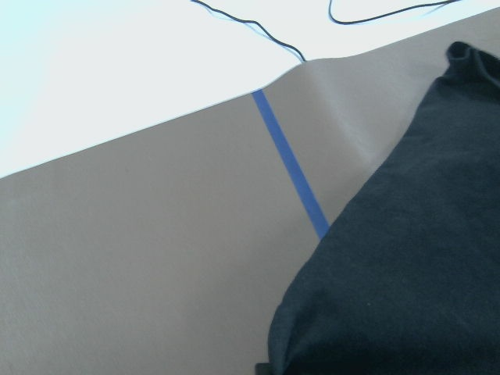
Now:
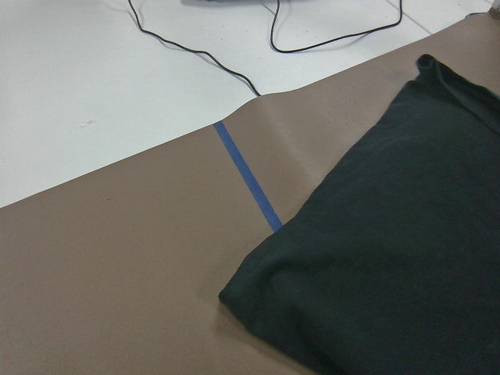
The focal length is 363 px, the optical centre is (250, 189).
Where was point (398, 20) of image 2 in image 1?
out of view
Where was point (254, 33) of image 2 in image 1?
[310, 1]
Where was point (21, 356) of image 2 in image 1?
out of view
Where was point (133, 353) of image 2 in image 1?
out of view
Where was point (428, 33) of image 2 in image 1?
out of view
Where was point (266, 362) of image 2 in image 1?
out of view
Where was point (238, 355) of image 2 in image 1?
out of view
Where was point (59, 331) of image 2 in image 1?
out of view
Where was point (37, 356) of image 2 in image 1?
out of view
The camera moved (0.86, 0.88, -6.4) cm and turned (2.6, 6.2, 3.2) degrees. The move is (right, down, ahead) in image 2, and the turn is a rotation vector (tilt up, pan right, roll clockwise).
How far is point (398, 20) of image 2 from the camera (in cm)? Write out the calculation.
Match in image 1: out of view, so can't triangulate
Depth by eye ≈ 62.5 cm
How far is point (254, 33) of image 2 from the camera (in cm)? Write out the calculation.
Match in image 1: (310, 1)
Lens distortion: small
Without the rotation = (310, 1) rotated by (-2.6, -6.2, -3.2) degrees = (260, 21)
Shift in y = 21 − 33 = -12 px
Pixels from centre = 21 − 189 = -168 px
Depth = (focal length × move down − pixels from centre × move ahead) ÷ shift = (363 × 0.88 − (-168) × (-6.4)) ÷ (-12) = (319.44 − 1075.2) ÷ (-12) = -755.76 ÷ (-12) = 63.0 cm
